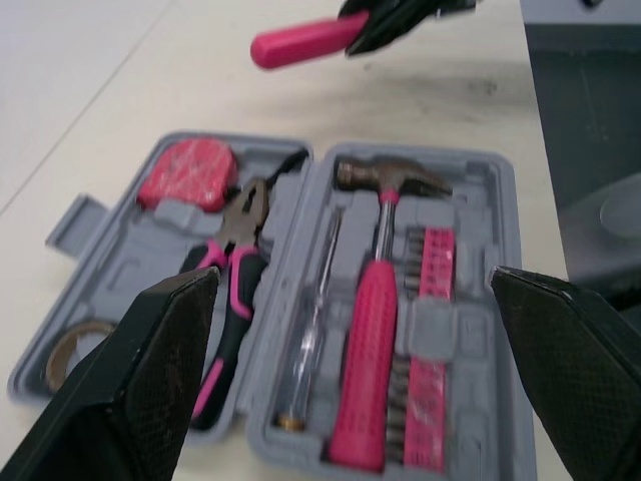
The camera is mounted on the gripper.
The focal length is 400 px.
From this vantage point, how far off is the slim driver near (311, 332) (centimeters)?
From where the picture was taken, the slim driver near (311, 332) is about 20.2 cm away.
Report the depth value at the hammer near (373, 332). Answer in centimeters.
The estimated depth of the hammer near (373, 332) from the camera is 19.2 cm.
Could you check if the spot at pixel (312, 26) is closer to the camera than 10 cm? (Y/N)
N
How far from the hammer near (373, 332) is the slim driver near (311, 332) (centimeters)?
Measured point to point, the slim driver near (311, 332) and the hammer near (373, 332) are 3.2 cm apart.
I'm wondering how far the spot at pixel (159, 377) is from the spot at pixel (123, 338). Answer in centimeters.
A straight line from the spot at pixel (123, 338) to the spot at pixel (159, 377) would be 0.9 cm long.
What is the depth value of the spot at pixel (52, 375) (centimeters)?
Measured from the camera, the spot at pixel (52, 375) is 19.8 cm away.
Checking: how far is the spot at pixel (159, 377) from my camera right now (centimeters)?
The spot at pixel (159, 377) has a depth from the camera of 6.5 cm.
